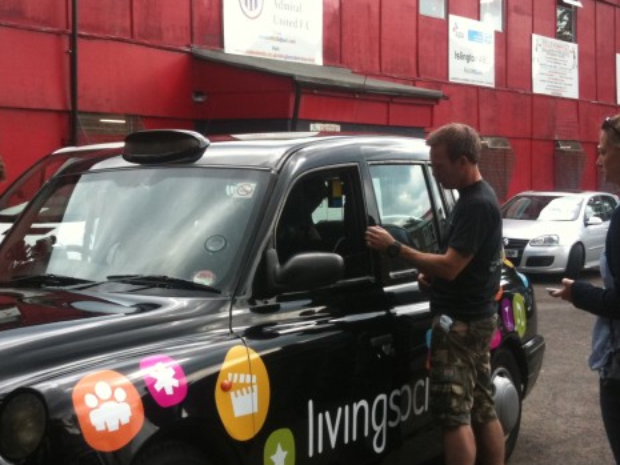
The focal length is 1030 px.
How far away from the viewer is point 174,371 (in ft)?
11.5

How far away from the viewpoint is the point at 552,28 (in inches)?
1066

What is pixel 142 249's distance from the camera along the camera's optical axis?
165 inches

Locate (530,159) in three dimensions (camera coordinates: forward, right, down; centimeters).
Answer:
(2601, 543, -182)

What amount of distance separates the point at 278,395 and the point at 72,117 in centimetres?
1098

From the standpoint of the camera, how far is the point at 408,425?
4840mm

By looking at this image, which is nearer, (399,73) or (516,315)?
(516,315)

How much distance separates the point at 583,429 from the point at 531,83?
20225 mm

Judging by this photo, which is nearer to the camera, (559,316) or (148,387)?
(148,387)

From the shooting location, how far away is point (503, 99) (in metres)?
24.9

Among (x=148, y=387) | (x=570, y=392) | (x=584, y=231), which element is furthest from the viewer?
(x=584, y=231)

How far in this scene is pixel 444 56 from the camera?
74.6 feet

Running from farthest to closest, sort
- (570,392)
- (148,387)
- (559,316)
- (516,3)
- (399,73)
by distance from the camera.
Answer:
(516,3)
(399,73)
(559,316)
(570,392)
(148,387)

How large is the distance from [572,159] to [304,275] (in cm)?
2483

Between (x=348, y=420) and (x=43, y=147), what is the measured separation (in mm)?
10468

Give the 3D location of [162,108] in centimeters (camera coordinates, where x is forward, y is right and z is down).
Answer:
(1567, -228, -191)

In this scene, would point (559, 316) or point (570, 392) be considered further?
point (559, 316)

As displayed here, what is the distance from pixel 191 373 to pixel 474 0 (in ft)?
70.3

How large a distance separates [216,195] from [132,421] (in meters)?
1.25

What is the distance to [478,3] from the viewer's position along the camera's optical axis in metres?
24.0

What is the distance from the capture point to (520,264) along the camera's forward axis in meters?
16.8

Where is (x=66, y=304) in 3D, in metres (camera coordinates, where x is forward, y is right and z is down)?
(3.85, -0.93, 0.27)

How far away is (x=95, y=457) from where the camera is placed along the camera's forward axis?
315 centimetres
